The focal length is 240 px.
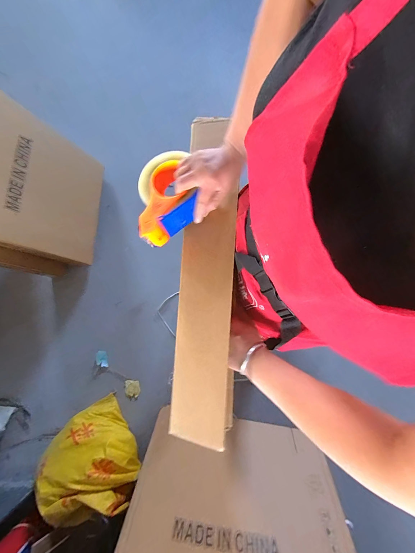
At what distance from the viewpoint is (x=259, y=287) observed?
396mm

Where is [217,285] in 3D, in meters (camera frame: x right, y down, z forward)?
(0.018, 0.017, 0.445)

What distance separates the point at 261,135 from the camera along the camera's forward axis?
0.686 ft

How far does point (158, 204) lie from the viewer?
17.20 inches

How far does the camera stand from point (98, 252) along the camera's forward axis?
1.379m

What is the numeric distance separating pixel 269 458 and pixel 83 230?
4.674ft

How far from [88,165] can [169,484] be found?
149.6cm

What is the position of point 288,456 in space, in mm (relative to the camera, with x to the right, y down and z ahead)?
(349, 773, 1048)

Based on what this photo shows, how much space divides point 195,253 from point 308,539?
106.0cm

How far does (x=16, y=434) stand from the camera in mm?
1182

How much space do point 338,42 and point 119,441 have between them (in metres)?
1.301

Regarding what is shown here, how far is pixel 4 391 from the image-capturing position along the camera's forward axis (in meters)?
1.251

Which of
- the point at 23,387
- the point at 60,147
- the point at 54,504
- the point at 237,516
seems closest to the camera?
the point at 237,516

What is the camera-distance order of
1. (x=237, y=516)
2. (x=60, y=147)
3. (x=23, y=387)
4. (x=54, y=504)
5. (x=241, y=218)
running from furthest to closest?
(x=23, y=387)
(x=60, y=147)
(x=54, y=504)
(x=237, y=516)
(x=241, y=218)

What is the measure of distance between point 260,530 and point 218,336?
0.877 meters

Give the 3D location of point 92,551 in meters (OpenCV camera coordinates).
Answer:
(-0.438, 1.045, 0.924)

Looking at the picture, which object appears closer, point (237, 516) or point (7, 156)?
point (237, 516)

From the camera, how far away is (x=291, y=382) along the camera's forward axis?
35.6 cm

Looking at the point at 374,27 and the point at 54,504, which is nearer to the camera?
the point at 374,27

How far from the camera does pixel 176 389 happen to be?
17.13 inches

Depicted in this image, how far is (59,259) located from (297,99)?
1.331 meters

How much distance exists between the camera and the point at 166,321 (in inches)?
49.19

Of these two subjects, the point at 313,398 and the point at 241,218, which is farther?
the point at 241,218
